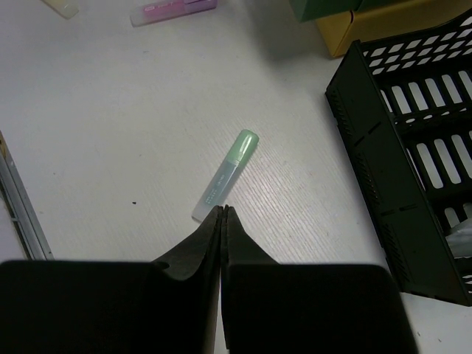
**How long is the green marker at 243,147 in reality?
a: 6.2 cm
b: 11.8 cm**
b

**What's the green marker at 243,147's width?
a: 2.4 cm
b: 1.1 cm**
a

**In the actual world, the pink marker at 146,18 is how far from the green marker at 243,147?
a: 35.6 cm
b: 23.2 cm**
b

